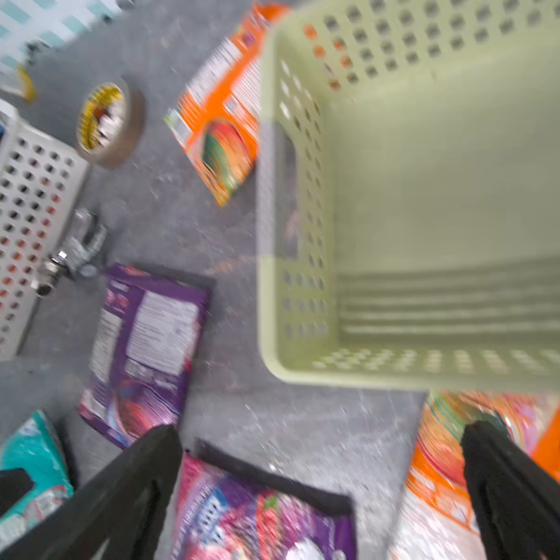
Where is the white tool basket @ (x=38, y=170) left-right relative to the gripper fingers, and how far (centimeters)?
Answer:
Maybe 32.4 cm left.
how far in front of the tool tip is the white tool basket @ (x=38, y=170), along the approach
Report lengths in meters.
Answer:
0.302 m or so.
